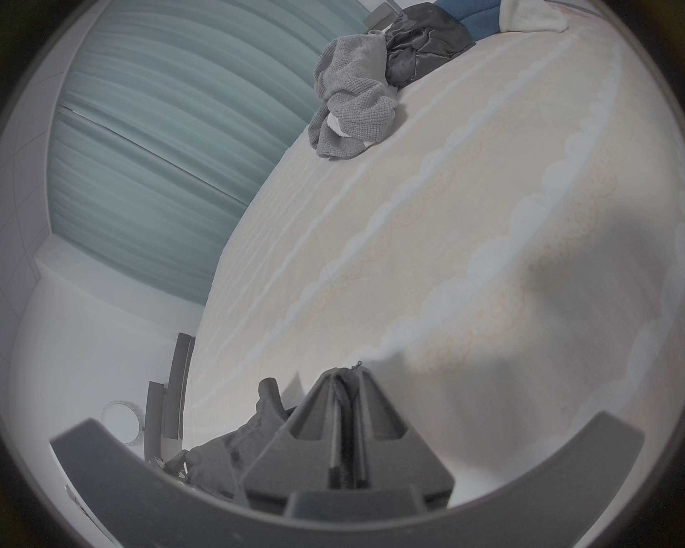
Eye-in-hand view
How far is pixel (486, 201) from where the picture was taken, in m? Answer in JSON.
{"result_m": 0.076}
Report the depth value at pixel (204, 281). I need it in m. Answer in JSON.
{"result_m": 1.938}
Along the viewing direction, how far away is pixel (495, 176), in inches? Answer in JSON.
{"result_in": 3.0}
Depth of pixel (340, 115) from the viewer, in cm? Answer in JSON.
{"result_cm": 16.9}
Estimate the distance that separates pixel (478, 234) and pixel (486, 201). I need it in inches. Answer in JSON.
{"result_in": 0.8}
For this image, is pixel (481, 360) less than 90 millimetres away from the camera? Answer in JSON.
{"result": true}
